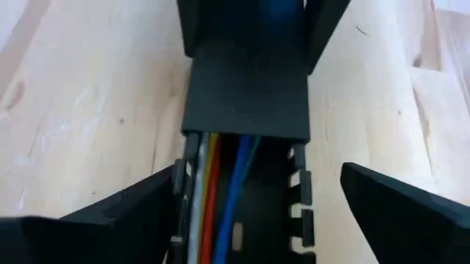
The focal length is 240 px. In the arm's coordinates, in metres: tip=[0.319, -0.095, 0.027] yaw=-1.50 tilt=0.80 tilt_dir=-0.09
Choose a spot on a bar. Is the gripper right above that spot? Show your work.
Bar: pixel (246, 95)
Where the gripper would land: (253, 182)
Error right in the picture: about -0.010 m
Error up in the picture: about 0.028 m
Picture right, in the arm's axes = (cos(yaw), sin(yaw)) = (cos(-1.50), sin(-1.50)) = (0.071, -0.997)
Picture up, in the arm's axes = (-sin(yaw), cos(yaw)) = (0.997, 0.071)
Move = error right * picture right + error up * picture up = -0.010 * (0.071, -0.997) + 0.028 * (0.997, 0.071) = (0.027, 0.012) m
New position = tip + move = (0.319, -0.095) + (0.027, 0.012) = (0.346, -0.083) m
Length of the move = sqrt(0.027^2 + 0.012^2) = 0.030 m
Lined up (within 0.02 m)? 0.030 >= 0.02, so no
